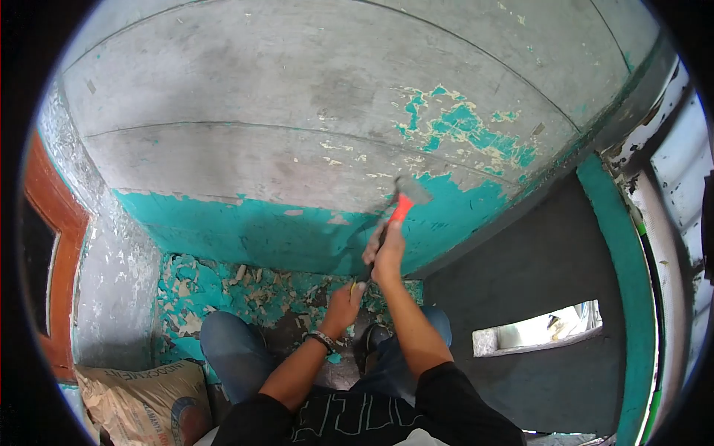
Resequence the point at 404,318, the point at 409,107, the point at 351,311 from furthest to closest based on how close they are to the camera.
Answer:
the point at 351,311 > the point at 404,318 > the point at 409,107

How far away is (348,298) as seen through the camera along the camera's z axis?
46.7 centimetres

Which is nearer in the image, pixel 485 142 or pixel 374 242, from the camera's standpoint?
pixel 485 142

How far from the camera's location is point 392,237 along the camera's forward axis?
42.8 cm

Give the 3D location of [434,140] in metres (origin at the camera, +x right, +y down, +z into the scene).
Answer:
(0.102, -0.131, 0.330)

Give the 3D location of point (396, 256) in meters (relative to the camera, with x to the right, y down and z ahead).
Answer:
(0.052, 0.060, 0.432)

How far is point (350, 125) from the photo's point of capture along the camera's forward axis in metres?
0.303

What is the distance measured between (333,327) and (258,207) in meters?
0.307

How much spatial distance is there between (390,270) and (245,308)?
641mm

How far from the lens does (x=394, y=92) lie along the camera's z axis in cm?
25.5

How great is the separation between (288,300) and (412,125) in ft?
2.527

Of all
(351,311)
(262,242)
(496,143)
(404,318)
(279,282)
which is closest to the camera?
(496,143)

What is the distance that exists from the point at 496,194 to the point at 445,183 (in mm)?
146

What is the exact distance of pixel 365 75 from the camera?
0.760 ft

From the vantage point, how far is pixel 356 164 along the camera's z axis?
0.374 m

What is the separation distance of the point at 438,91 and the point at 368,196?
256 mm

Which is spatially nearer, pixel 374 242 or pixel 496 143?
pixel 496 143

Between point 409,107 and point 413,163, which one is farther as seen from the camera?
point 413,163

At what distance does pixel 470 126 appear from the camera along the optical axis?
301 mm

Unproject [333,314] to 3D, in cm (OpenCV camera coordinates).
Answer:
(-7.5, 18.9, 45.0)

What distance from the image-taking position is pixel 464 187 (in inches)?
17.17

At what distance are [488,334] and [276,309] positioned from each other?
790mm

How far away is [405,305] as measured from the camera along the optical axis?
414mm
